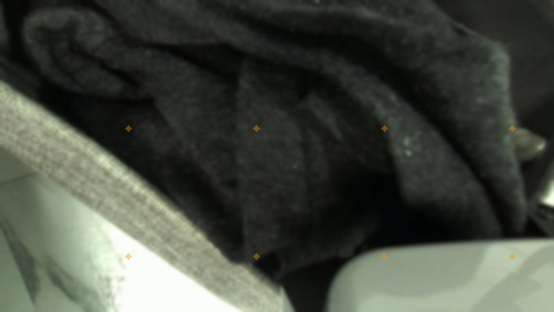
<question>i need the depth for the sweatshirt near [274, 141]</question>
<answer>approximately 11 cm</answer>
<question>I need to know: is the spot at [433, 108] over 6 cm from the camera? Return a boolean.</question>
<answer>true</answer>
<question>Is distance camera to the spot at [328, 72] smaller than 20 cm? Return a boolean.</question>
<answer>true</answer>
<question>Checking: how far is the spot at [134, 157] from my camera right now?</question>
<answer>approximately 15 cm</answer>
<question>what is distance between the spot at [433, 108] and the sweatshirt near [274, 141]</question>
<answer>approximately 5 cm</answer>
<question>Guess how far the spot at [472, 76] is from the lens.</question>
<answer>approximately 9 cm</answer>
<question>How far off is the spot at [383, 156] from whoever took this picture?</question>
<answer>approximately 10 cm</answer>
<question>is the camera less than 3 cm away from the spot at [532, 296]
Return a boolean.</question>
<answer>false</answer>
